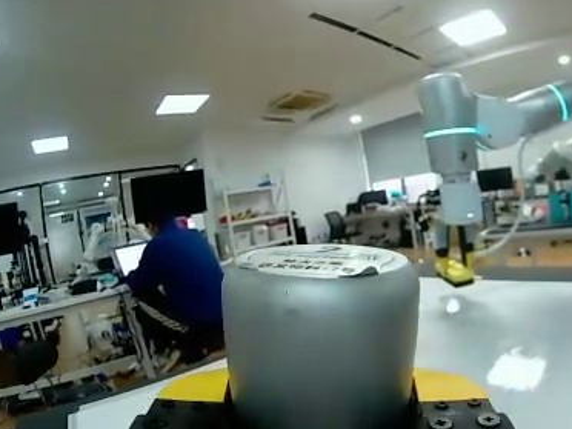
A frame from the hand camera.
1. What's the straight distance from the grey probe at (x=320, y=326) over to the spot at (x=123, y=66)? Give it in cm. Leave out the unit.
342.2
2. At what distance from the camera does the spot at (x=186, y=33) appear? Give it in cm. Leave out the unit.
241.7
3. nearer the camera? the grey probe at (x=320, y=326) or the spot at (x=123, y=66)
grey probe at (x=320, y=326)
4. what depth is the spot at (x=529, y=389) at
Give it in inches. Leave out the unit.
10.1
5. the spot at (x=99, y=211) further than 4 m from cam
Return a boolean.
true
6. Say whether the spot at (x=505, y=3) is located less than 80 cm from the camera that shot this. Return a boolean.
false
